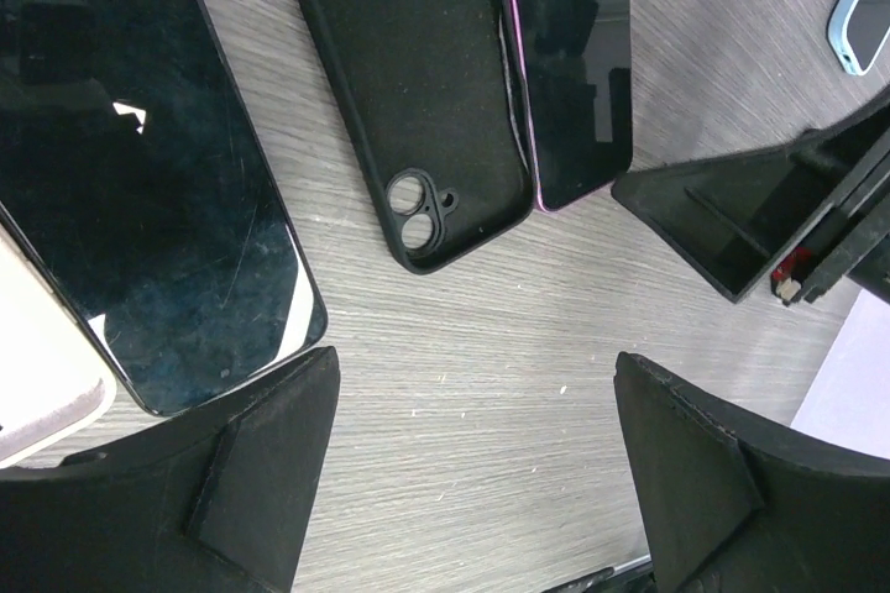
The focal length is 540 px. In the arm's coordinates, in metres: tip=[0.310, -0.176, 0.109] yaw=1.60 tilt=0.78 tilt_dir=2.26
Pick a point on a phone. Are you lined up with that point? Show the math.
Phone: pixel (115, 161)
Spot straight below the gripper: (332, 267)
Gap right in the image: about -0.065 m
Gap up in the image: about 0.051 m
Image right, in the arm's axes = (cos(yaw), sin(yaw)) = (cos(1.60), sin(1.60)) = (-0.029, 1.000)
Image up, in the arm's axes = (-sin(yaw), cos(yaw)) = (-1.000, -0.029)
Move = gap right * image right + gap up * image up = -0.065 * (-0.029, 1.000) + 0.051 * (-1.000, -0.029) = (-0.049, -0.066) m
Goal = tip + move = (0.310, -0.176) + (-0.049, -0.066) = (0.261, -0.242) m
Length of the move = sqrt((-0.049)^2 + (-0.066)^2) = 0.082 m
Lined up (within 0.02 m)? 0.082 >= 0.02, so no
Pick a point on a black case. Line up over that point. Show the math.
Black case: pixel (417, 62)
Spot straight below the gripper: (332, 267)
Gap right in the image: about 0.038 m
Gap up in the image: about 0.076 m
Image right, in the arm's axes = (cos(yaw), sin(yaw)) = (cos(1.60), sin(1.60)) = (-0.029, 1.000)
Image up, in the arm's axes = (-sin(yaw), cos(yaw)) = (-1.000, -0.029)
Move = gap right * image right + gap up * image up = 0.038 * (-0.029, 1.000) + 0.076 * (-1.000, -0.029) = (-0.077, 0.036) m
Goal = tip + move = (0.310, -0.176) + (-0.077, 0.036) = (0.233, -0.140) m
Length of the move = sqrt((-0.077)^2 + 0.036^2) = 0.085 m
Lined up to begin with (within 0.02 m)? 0.085 >= 0.02, so no
